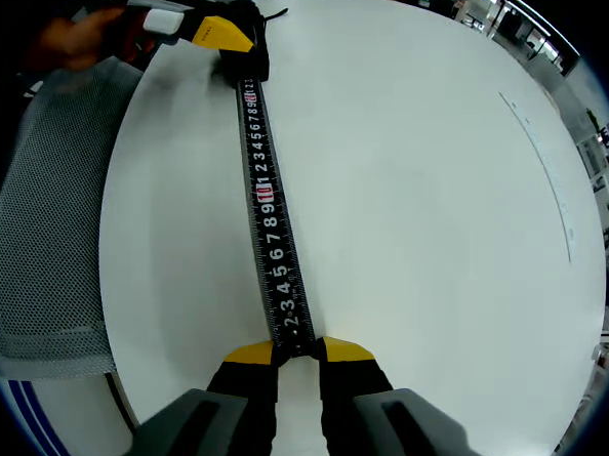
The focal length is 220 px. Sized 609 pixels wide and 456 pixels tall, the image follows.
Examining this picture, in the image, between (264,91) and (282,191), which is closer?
(282,191)

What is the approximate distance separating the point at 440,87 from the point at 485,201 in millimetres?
150

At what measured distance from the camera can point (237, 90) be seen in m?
0.167

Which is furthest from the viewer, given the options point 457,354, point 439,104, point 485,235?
point 439,104

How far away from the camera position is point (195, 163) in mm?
155

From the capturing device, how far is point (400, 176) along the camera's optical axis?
14.9 centimetres

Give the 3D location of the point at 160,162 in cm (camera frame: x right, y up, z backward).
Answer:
(-12.9, 6.1, -15.8)

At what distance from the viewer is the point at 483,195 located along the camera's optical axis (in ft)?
0.479

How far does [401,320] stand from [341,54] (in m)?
0.274

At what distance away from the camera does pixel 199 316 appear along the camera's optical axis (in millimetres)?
126

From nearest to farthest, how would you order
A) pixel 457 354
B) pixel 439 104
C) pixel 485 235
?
1. pixel 457 354
2. pixel 485 235
3. pixel 439 104

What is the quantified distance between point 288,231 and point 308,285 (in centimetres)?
3.6

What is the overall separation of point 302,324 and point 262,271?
37mm

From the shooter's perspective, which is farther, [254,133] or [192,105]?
[192,105]

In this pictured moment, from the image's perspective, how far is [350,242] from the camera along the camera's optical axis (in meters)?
0.137

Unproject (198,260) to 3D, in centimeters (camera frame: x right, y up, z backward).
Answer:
(-7.3, -2.2, -13.5)

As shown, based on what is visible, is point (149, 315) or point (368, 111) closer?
point (149, 315)

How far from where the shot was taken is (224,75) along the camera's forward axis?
0.186 m

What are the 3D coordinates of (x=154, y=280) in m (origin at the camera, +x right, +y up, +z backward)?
(-0.113, -0.038, -0.132)

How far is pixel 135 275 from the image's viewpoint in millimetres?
132

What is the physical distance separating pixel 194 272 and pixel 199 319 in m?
0.033

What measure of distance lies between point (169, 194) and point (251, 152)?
0.251 ft

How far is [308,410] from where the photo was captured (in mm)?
108
